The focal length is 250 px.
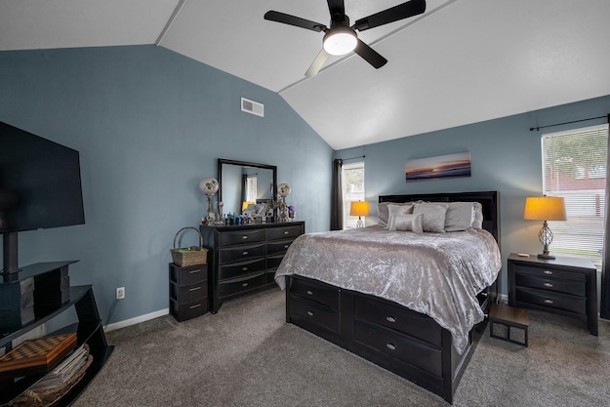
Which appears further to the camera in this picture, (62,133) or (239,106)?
(239,106)

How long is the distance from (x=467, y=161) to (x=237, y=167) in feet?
11.1

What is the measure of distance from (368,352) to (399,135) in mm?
3529

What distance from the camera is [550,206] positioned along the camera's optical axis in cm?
274

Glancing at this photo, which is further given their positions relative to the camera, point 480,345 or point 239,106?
point 239,106

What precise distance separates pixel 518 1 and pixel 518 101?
133 cm

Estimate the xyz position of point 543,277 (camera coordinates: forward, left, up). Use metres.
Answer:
(2.67, -2.55, -0.79)

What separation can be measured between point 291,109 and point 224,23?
1.93 meters

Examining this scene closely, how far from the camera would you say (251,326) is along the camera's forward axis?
2.60 m

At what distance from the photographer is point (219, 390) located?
1700 mm

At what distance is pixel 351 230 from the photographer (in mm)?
3289

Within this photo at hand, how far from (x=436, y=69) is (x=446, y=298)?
110 inches

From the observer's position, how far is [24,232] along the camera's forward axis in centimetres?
215

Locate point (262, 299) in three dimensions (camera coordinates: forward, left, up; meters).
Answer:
(3.37, 0.58, -1.30)

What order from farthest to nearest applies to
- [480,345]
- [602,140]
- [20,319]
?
[602,140], [480,345], [20,319]

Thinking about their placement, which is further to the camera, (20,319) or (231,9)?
(231,9)

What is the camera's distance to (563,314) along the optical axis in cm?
255

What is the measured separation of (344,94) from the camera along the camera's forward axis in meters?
3.84

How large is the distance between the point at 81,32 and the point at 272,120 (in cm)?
240

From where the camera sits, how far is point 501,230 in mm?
3387

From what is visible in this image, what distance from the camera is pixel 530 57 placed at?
2617 millimetres

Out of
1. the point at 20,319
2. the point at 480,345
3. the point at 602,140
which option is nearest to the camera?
the point at 20,319

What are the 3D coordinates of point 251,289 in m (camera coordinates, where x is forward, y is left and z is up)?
(3.30, 0.71, -1.14)
